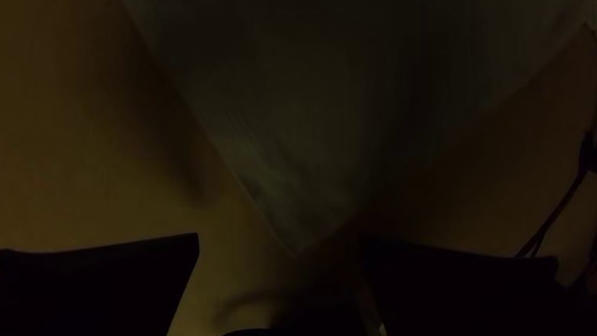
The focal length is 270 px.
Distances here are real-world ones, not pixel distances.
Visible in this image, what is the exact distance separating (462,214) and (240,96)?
15.4 cm

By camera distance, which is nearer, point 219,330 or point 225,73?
point 225,73

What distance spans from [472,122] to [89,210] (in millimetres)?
222

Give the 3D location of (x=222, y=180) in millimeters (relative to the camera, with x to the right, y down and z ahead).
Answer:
(-35, 6, 122)

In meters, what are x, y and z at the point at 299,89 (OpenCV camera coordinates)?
(0.001, -0.034, 0.114)

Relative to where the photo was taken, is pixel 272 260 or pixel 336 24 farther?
pixel 272 260

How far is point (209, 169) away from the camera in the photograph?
119 millimetres

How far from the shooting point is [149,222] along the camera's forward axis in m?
0.122

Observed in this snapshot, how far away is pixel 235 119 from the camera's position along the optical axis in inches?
4.48

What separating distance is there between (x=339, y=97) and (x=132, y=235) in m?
0.127

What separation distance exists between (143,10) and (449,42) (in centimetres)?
15.0

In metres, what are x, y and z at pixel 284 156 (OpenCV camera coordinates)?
(-0.006, -0.005, 0.123)

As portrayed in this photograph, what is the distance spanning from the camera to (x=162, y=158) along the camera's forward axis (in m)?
0.114

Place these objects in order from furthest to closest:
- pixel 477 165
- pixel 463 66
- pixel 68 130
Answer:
pixel 477 165 > pixel 463 66 > pixel 68 130

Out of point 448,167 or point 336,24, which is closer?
point 336,24

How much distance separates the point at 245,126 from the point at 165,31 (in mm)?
56

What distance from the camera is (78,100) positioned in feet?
0.317

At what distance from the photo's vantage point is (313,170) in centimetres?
12.7

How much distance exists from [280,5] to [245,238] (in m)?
0.112

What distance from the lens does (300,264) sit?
0.144m

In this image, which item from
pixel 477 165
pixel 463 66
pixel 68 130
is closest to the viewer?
pixel 68 130

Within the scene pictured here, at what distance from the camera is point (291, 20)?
10.3cm

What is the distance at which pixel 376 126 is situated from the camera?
0.125 metres
